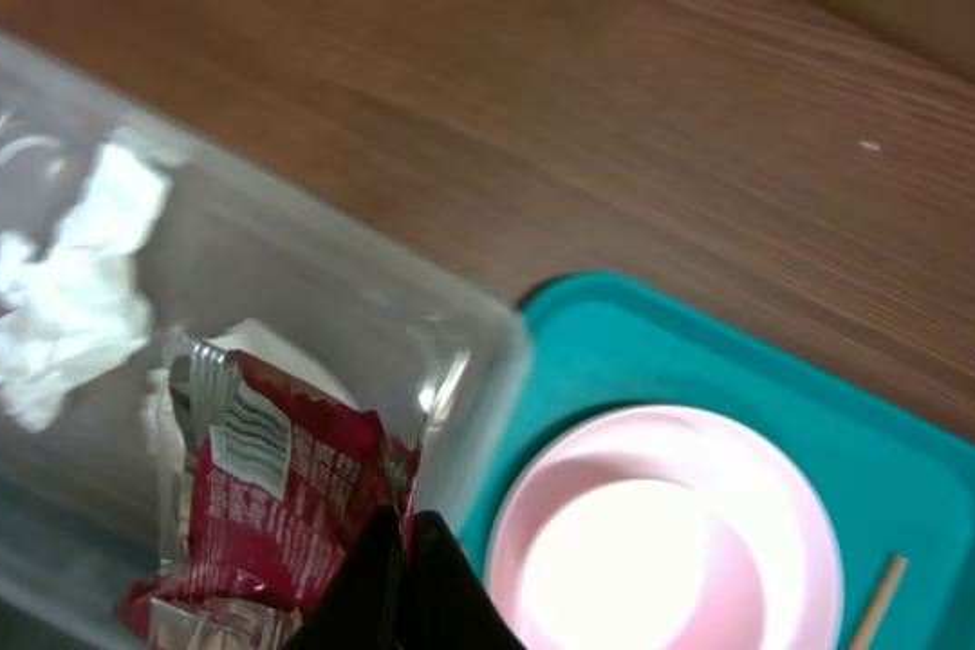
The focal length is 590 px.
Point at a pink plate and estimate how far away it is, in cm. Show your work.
Position in the image: (665, 549)
Edges: (495, 528), (831, 528)
Span in the image = 831 - 495 = 336 px
True span ~ 17.6 cm
Depth = focal length * true span / span in the image = 590 * 17.6 / 336 = 30.9 cm
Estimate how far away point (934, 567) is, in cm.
32.8
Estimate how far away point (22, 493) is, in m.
0.313
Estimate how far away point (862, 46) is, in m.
0.343
